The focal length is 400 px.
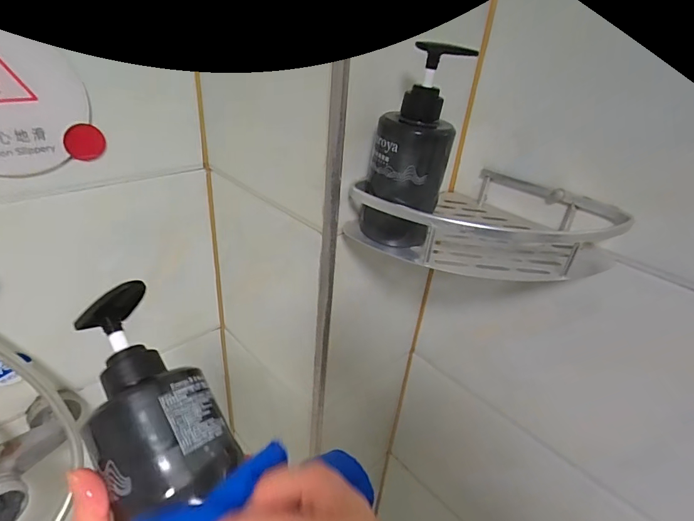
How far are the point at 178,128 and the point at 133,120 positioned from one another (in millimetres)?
55

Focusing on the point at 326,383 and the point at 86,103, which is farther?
the point at 326,383

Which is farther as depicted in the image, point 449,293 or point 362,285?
point 449,293

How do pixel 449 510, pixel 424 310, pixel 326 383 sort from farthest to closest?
pixel 449 510 > pixel 424 310 > pixel 326 383

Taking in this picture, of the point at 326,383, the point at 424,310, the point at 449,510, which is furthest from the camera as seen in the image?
the point at 449,510

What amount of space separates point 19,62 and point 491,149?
509 mm

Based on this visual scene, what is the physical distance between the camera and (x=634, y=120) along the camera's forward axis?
41.5 cm

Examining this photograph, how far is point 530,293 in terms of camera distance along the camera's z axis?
0.505 meters

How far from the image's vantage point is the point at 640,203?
42.6cm

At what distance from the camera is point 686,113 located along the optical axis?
34.7 cm

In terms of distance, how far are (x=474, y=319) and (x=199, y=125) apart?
18.57 inches

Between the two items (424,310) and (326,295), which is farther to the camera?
(424,310)

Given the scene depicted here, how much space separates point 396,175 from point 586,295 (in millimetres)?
271

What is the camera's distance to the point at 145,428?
0.227 m

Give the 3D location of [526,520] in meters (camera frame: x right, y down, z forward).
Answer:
(0.272, 0.394, 0.604)

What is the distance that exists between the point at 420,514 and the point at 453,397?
0.291 m

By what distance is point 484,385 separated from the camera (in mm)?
605

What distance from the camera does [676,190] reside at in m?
0.373

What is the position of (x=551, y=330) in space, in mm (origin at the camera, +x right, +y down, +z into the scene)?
(260, 89, 507)

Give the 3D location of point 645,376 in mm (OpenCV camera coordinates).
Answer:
(336, 131, 449)

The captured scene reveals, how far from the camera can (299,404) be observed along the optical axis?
23.62 inches

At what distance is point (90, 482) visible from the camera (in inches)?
7.96

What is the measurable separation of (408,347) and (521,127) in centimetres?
40.2
